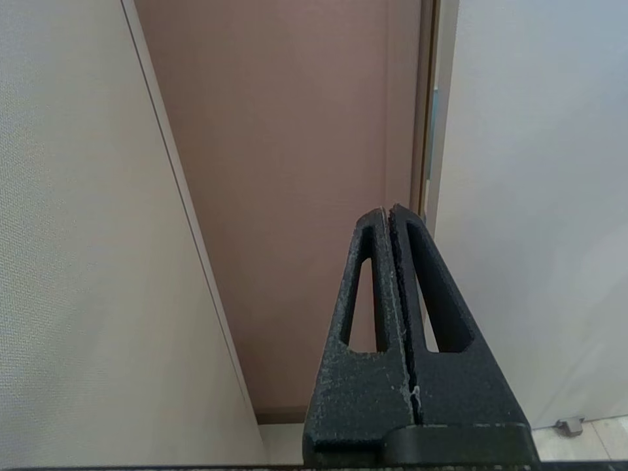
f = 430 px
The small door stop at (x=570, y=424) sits 805 millimetres from the camera.
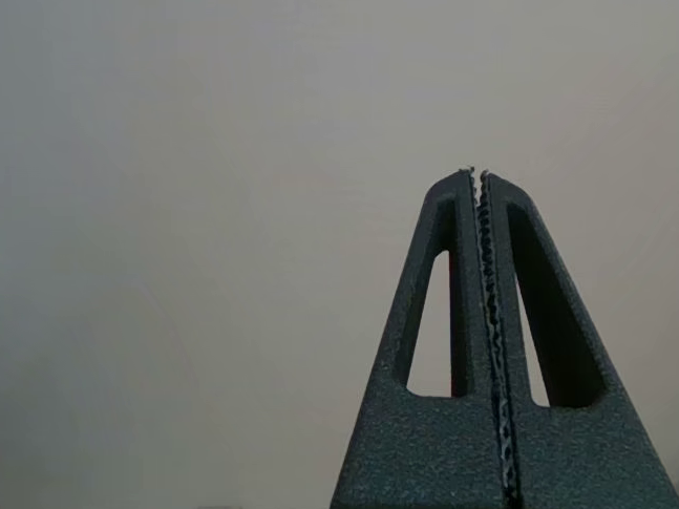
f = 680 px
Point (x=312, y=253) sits 611 millimetres from the camera.
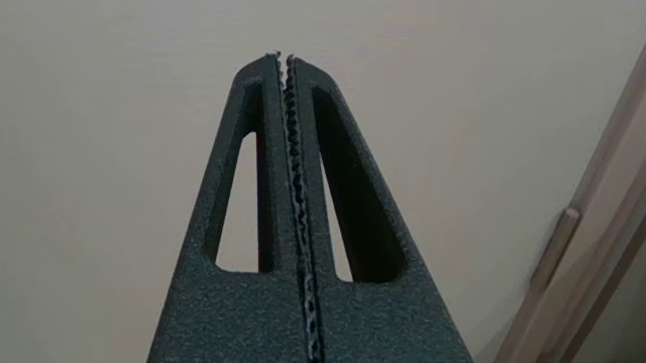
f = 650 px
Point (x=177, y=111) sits 573 millimetres from the camera.
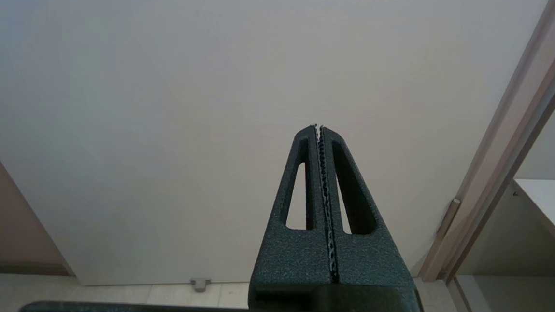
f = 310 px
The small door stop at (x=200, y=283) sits 842 millimetres from the camera.
